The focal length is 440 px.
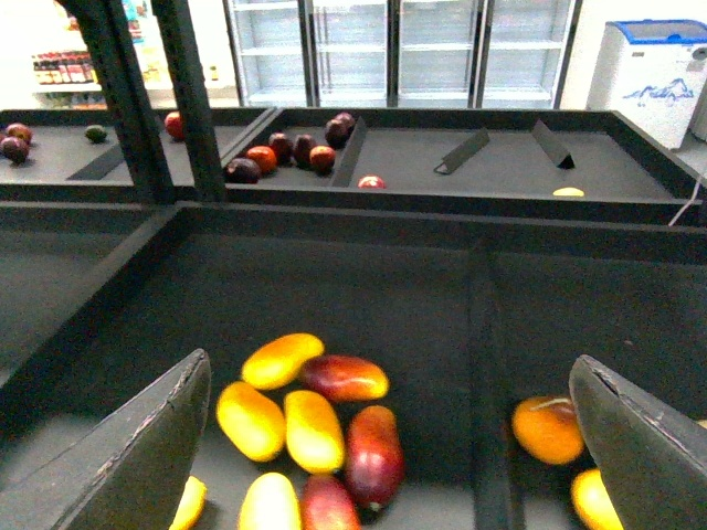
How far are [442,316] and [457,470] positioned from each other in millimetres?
290

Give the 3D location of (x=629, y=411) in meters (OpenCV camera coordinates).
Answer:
(0.052, 0.026, 0.082)

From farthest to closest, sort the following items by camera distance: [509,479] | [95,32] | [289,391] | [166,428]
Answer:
[95,32] > [289,391] > [509,479] > [166,428]

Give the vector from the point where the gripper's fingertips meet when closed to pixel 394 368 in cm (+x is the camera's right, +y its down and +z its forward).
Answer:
(5.3, 12.2, 55.1)

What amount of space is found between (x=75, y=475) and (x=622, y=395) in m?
0.095

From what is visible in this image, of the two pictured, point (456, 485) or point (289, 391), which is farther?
point (289, 391)

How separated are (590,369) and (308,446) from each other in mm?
445

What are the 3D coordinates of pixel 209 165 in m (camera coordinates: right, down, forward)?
(-0.316, -0.231, 0.960)

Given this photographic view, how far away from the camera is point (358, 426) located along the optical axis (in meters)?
0.515

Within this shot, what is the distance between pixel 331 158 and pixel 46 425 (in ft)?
3.064

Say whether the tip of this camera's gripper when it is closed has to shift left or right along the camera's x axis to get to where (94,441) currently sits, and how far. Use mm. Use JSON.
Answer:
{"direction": "left", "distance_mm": 50}

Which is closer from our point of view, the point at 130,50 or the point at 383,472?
the point at 383,472

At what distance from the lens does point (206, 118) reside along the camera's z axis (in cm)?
91.5

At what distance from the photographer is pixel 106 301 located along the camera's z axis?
75.4cm

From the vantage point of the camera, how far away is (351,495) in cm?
46.7

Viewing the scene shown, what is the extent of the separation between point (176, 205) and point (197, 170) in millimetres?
96

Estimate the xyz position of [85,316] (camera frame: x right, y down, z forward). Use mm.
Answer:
(-437, 75, 711)

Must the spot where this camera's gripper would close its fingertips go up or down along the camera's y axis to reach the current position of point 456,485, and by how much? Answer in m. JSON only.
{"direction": "down", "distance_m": 0.221}

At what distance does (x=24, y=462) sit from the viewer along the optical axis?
54.2cm

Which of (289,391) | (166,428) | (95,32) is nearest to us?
(166,428)

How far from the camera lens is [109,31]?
79.5 cm

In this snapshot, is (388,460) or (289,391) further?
(289,391)

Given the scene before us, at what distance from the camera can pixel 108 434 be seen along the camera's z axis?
0.235 feet

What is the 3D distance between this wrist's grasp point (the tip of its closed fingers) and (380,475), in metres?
0.418

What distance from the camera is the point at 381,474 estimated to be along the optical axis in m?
0.470

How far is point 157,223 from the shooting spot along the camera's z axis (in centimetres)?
92.3
